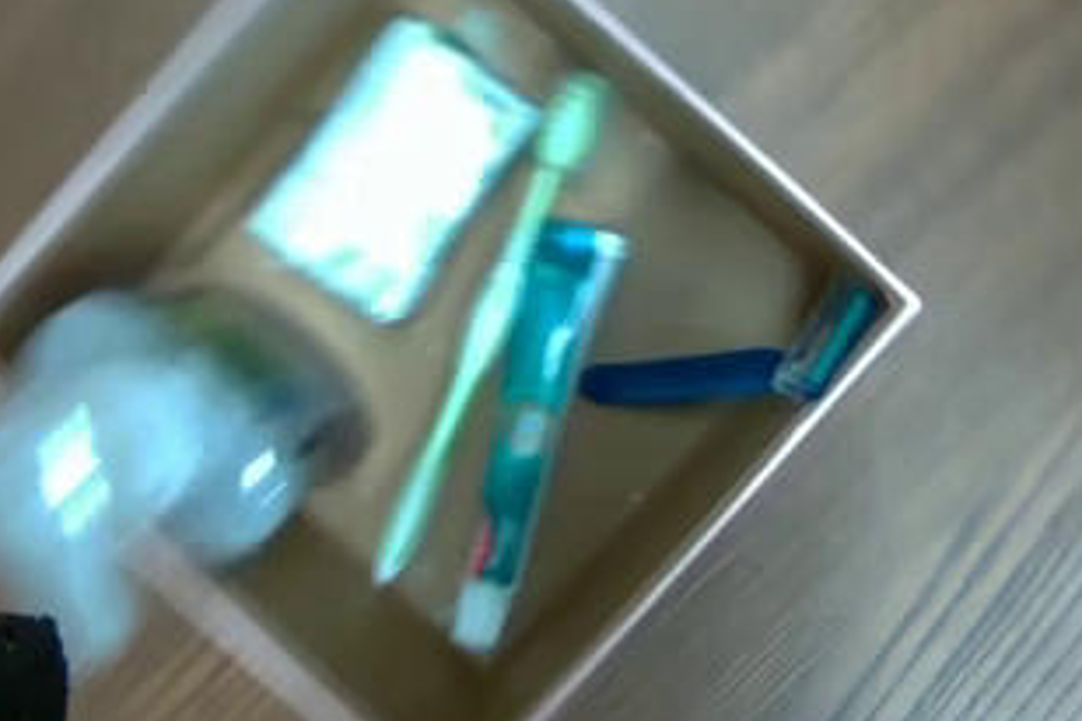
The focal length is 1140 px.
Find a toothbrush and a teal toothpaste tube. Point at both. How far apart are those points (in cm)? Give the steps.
Toothbrush: pixel (576, 106), depth: about 38.6 cm
Teal toothpaste tube: pixel (576, 253), depth: about 38.3 cm
Difference in the image plane: about 5.0 cm
Depth difference = 38.6 - 38.3 = 0.3 cm
Straight-line distance = sqrt(difference in the image plane^2 + depth difference^2) = sqrt(5.0^2 + 0.3^2) = 5.0 cm
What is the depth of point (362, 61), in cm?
39.4
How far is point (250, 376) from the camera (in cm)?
32.2
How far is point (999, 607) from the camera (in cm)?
40.1
